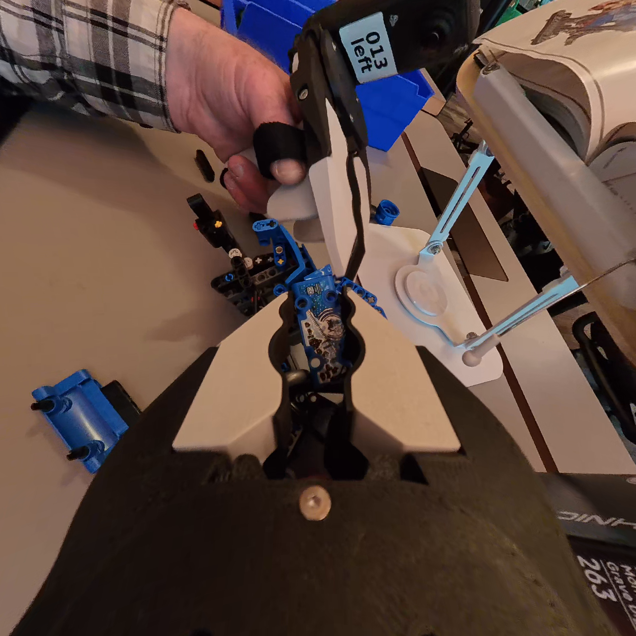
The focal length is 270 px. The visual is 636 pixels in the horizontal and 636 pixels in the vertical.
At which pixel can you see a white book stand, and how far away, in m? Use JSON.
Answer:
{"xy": [430, 292], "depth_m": 0.324}

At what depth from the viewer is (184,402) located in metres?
0.072

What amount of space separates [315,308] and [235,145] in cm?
16.9

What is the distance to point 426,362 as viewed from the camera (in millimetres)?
87

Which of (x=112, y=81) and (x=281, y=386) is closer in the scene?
(x=281, y=386)

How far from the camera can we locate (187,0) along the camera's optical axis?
45.8cm

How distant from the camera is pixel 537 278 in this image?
1.741 meters

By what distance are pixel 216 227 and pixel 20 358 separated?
0.463ft

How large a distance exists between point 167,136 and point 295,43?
0.579 feet

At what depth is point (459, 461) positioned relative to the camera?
0.198ft

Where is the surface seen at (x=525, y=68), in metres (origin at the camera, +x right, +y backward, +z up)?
(0.142, -0.182, 0.171)

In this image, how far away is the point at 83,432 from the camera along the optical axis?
0.497 feet

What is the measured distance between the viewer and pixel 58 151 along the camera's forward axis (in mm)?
233

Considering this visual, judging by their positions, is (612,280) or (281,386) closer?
(281,386)

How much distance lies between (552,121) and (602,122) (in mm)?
39

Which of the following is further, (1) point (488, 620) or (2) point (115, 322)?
(2) point (115, 322)

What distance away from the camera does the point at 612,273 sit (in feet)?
0.442

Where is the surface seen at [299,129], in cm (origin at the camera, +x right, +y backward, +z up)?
(-1.1, -16.4, 11.5)
